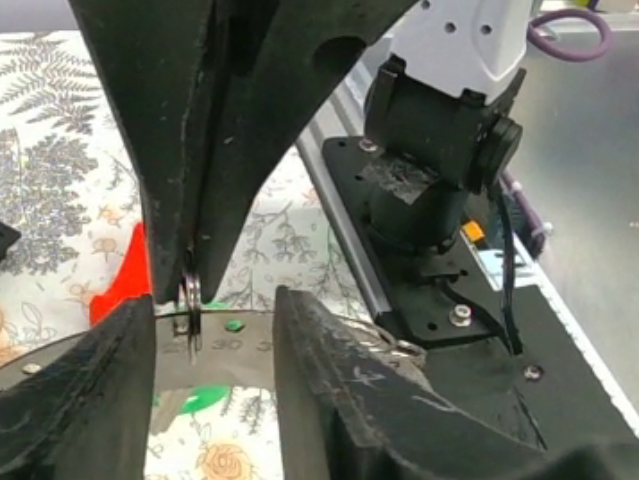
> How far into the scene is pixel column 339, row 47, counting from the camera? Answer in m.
Estimated at 0.105 m.
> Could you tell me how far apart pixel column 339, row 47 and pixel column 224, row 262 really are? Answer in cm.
Close to 5.9 cm.
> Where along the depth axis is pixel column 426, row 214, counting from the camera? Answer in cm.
51.0 cm from the camera.
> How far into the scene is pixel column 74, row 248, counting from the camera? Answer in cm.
It's 49.9 cm away.
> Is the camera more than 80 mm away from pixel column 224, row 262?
yes
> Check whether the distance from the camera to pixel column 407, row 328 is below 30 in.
yes
